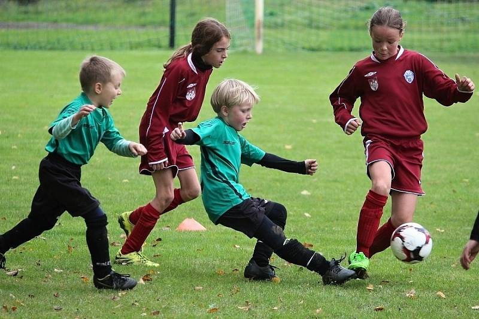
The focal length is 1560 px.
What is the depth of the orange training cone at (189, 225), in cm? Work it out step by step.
Edges: (176, 228), (205, 228)
Actual span: about 28.6 cm
Apparent span = 205 - 176 = 29 px
Depth = focal length * actual span / apparent span = 1560 * 28.6 / 29 = 1538.5 cm
